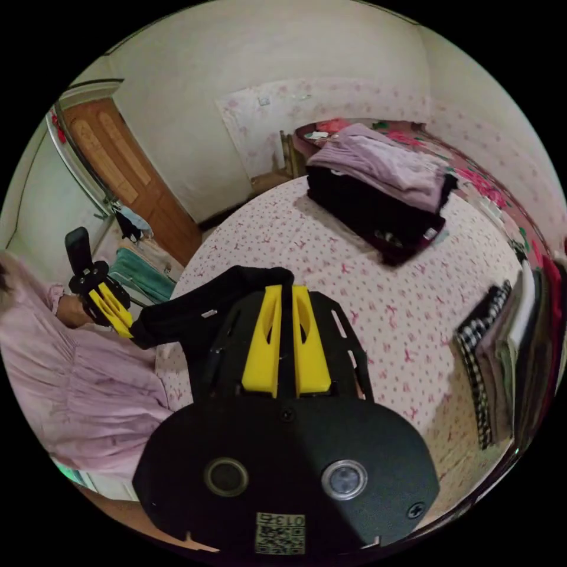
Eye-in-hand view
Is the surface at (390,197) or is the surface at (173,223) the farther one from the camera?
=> the surface at (173,223)
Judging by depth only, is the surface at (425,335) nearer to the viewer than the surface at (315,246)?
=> yes
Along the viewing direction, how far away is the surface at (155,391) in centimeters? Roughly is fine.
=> roughly 36cm
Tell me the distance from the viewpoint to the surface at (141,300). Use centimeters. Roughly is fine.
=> roughly 76cm
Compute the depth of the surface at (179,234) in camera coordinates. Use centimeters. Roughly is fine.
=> roughly 167cm
